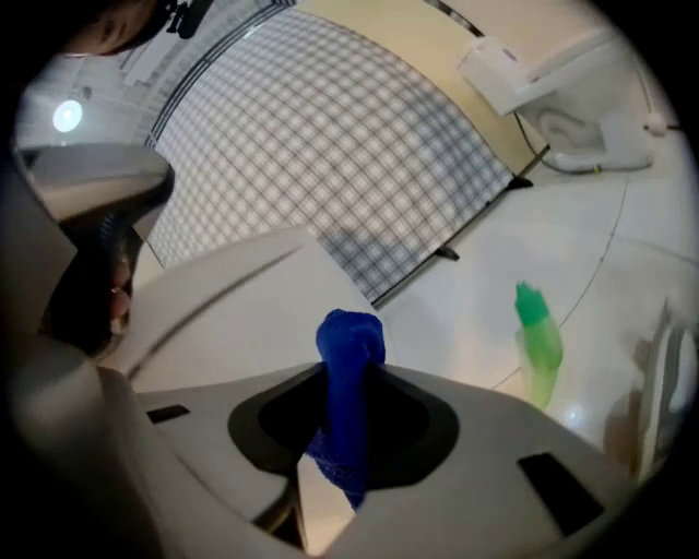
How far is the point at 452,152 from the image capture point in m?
0.53

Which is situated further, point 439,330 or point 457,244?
point 457,244

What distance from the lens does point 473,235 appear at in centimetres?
61.1

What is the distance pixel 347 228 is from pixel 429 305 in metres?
0.44

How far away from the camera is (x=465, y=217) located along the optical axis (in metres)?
0.61

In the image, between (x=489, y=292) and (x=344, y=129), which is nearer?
(x=489, y=292)

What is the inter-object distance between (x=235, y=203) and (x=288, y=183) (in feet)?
0.92

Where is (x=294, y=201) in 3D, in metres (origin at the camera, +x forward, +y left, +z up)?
(0.631, 0.230, 0.333)

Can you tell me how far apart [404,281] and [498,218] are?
1.666ft

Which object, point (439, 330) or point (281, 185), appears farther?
point (281, 185)

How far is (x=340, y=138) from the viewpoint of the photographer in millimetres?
541

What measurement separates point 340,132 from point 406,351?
85.6 centimetres

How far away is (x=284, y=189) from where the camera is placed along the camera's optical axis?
0.61m

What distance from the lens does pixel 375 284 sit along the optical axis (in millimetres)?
727

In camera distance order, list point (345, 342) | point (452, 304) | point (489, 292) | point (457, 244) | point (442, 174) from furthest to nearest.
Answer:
point (457, 244) > point (442, 174) > point (452, 304) > point (489, 292) > point (345, 342)

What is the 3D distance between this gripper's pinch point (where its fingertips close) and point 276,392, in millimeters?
53

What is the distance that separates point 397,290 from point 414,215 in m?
0.35

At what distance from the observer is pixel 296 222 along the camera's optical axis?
0.66m

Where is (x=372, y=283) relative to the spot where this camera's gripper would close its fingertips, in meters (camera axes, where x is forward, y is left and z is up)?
(0.620, -0.111, 0.042)

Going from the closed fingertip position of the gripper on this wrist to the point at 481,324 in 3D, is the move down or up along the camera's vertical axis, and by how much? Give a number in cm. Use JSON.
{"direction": "down", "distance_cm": 6.1}

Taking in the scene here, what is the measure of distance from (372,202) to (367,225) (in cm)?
9.6

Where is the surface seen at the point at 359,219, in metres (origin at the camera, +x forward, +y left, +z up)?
(0.650, -0.042, 0.250)

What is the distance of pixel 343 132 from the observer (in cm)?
53.2

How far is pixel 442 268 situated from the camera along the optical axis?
2.093 ft

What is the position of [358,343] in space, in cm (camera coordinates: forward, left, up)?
(10.2, -0.6, -4.0)

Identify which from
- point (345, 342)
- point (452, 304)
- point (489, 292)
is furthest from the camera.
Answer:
point (452, 304)

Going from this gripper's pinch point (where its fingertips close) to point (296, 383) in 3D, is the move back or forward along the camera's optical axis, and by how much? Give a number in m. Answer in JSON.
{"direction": "back", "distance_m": 0.036}
